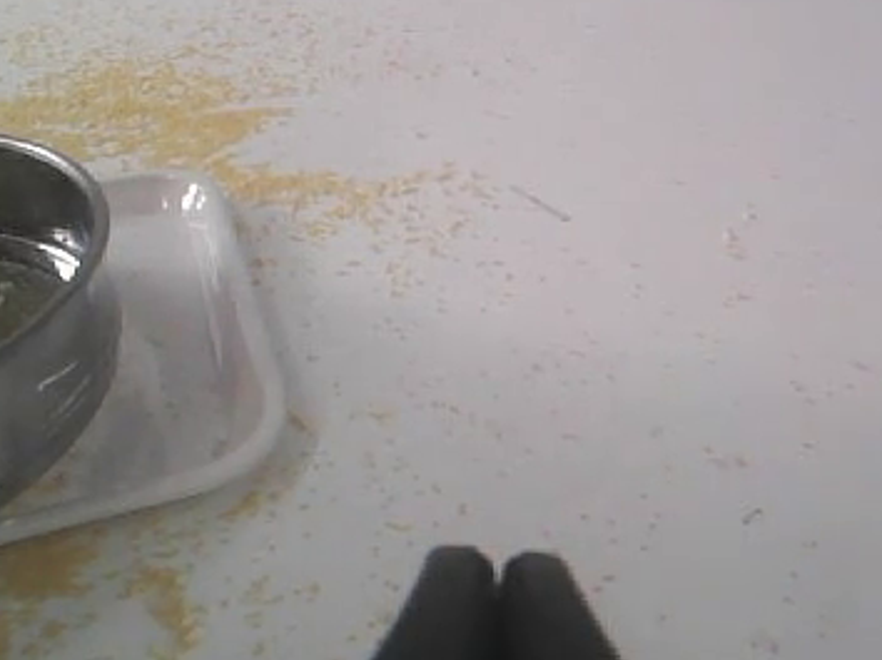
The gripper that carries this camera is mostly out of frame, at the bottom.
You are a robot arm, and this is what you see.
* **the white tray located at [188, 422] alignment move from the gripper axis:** Left 9.5 cm, down 9.8 cm
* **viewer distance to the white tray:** 39.1 cm
